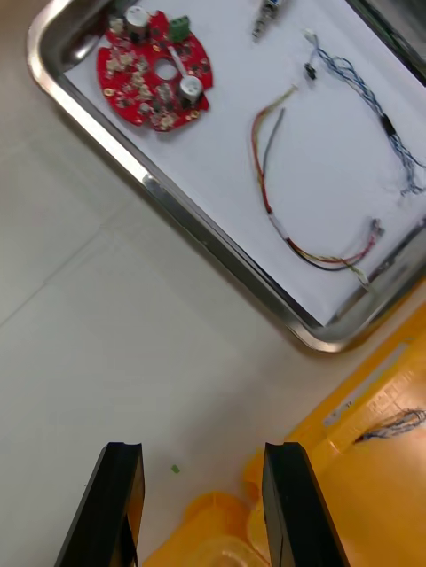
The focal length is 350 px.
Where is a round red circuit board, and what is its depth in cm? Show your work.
Position in the image: (129, 77)
Endpoints: (142, 40), (174, 128)
Size in the image = sqrt((174 - 142)^2 + (128 - 40)^2) = 94 px
Real size: about 7.6 cm
Distance from the camera = focal length * real size / size in the image = 350 * 7.6 / 94 = 28.3 cm
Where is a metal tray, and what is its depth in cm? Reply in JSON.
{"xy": [61, 36], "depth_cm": 27.7}
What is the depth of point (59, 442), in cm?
29.4
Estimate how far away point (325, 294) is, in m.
0.304
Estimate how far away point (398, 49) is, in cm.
29.4
